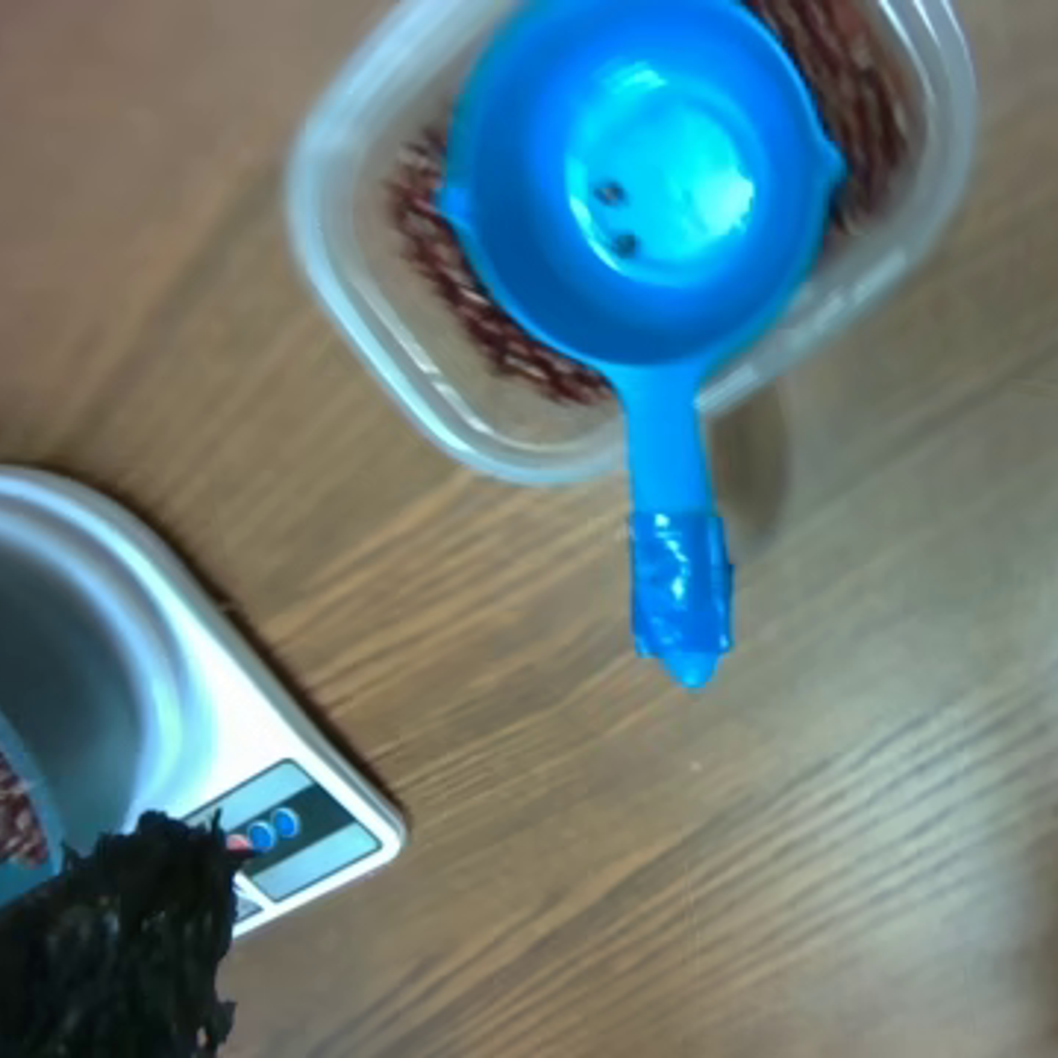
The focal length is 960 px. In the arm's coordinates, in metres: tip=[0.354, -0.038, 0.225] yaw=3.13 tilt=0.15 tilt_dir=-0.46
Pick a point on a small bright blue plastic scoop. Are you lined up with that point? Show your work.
Small bright blue plastic scoop: at (645, 166)
Where the gripper would land: (777, 383)
Error right in the picture ≈ -0.037 m
Error up in the picture ≈ 0.067 m
Picture right, in the arm's axes = (cos(yaw), sin(yaw)) = (cos(3.13), sin(3.13)) = (-1.000, 0.012)
Picture up, in the arm's axes = (-sin(yaw), cos(yaw)) = (-0.012, -1.000)
Move = error right × picture right + error up × picture up = -0.037 × (-1.000, 0.012) + 0.067 × (-0.012, -1.000) = (0.036, -0.067) m
New position = tip + move = (0.354, -0.038) + (0.036, -0.067) = (0.390, -0.105) m
Distance to move = √(0.036² + (-0.067)²) = 0.076 m
Lined up (within 0.02 m)? 0.076 ≥ 0.02, so no
